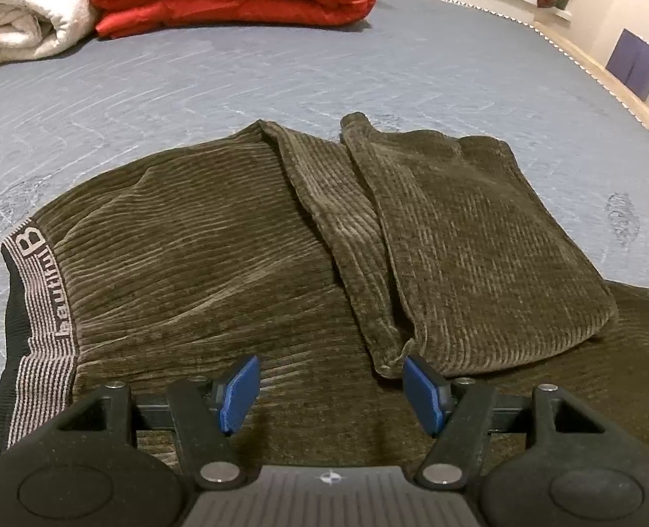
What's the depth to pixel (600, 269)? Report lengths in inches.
13.9
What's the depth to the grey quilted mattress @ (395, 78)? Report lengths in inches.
21.7
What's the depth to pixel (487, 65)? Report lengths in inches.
27.1
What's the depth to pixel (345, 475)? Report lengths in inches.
2.4
